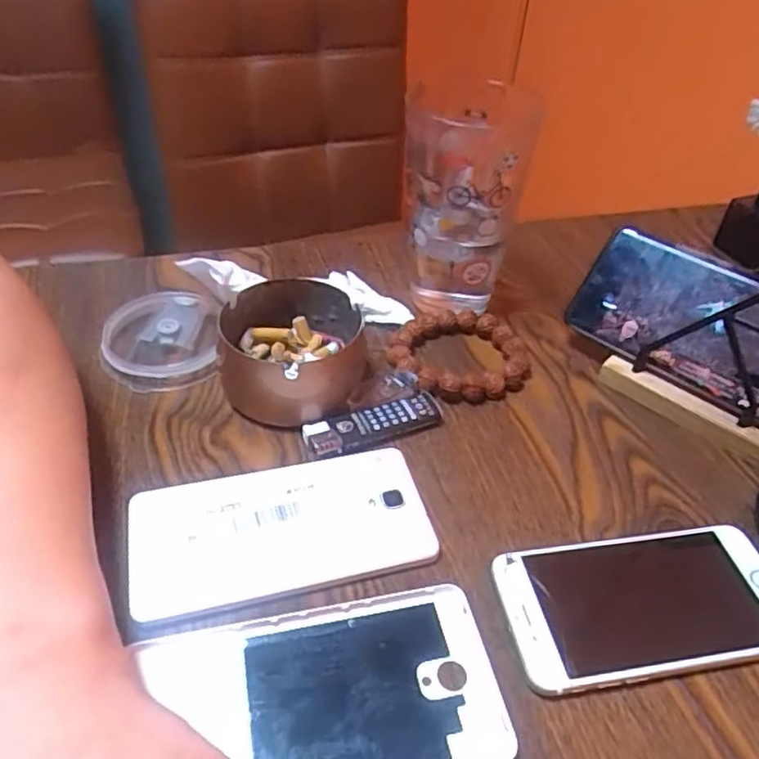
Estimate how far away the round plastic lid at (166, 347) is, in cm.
41.8
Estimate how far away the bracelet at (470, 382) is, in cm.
42.3
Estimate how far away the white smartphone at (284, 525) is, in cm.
31.8
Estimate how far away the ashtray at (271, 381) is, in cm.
39.0
